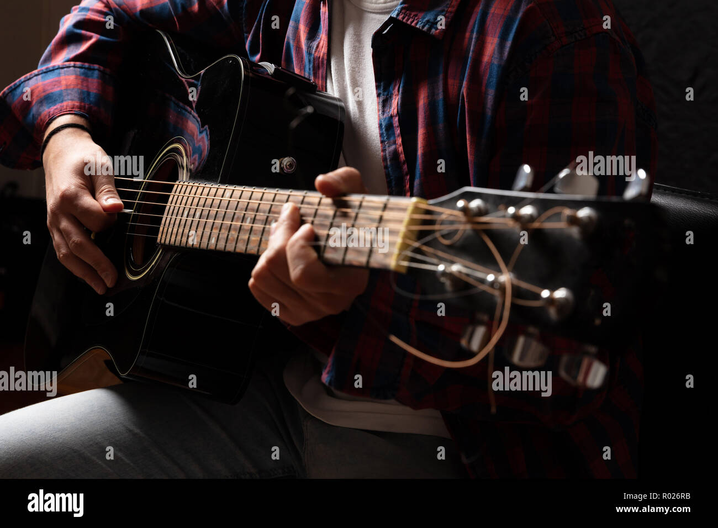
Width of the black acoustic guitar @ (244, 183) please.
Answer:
Approximately 15.1 inches.
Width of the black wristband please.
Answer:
Approximately 0.2 inches.
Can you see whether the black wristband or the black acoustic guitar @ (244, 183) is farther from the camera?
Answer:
The black wristband.
